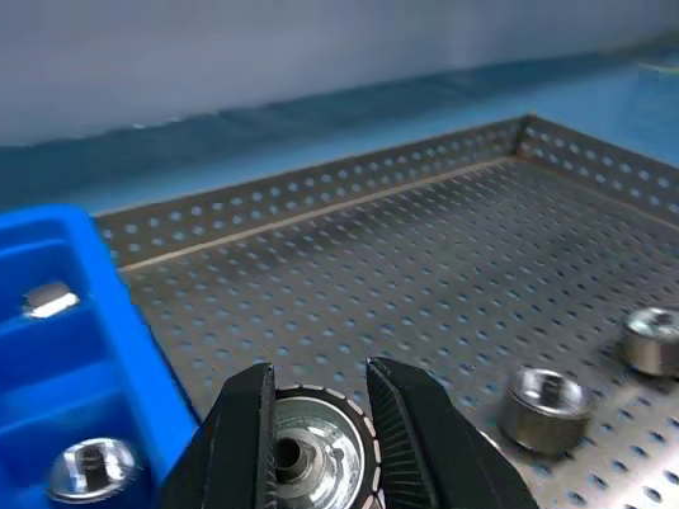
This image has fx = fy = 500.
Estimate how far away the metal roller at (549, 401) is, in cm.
23.2
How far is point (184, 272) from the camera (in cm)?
32.0
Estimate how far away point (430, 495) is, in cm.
6.4
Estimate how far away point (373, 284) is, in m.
0.320
